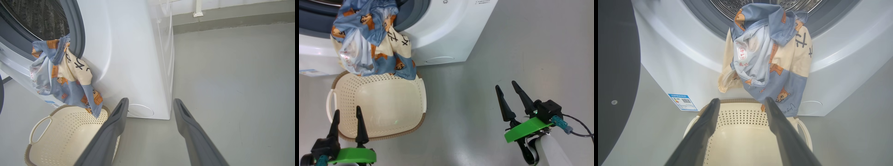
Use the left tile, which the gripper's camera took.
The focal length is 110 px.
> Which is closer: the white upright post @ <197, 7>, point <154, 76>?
point <154, 76>
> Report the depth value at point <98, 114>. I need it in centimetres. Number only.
32.6
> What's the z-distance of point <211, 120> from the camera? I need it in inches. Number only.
16.0
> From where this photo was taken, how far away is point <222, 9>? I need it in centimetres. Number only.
82.0
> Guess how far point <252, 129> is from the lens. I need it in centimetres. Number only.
35.2
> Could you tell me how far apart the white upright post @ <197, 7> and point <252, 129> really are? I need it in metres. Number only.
0.847
